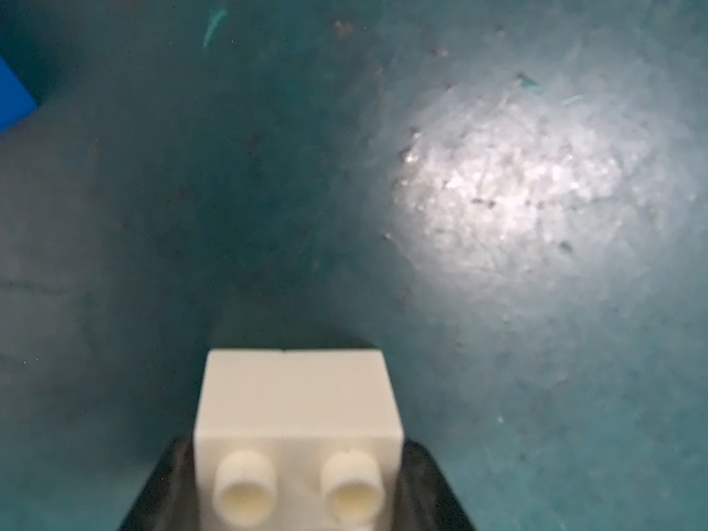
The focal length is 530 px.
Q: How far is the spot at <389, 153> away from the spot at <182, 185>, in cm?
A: About 3.2 centimeters.
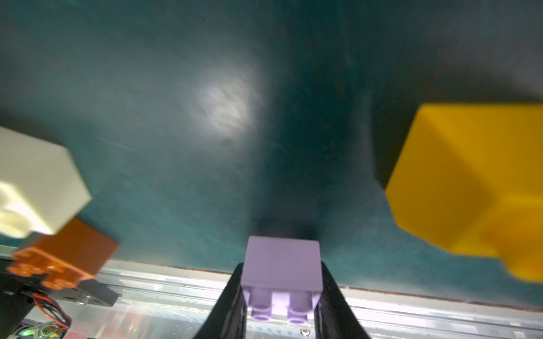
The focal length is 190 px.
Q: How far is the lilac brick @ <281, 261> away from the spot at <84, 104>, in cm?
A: About 8.7 centimeters.
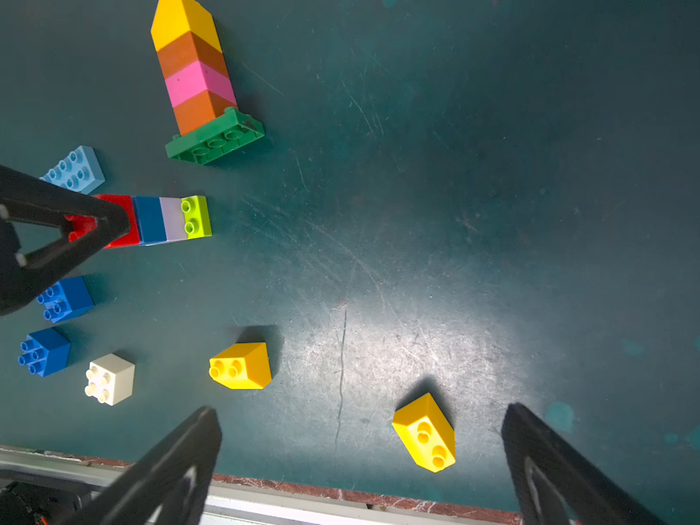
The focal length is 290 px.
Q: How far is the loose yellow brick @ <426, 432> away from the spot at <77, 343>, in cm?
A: About 36.1 centimeters.
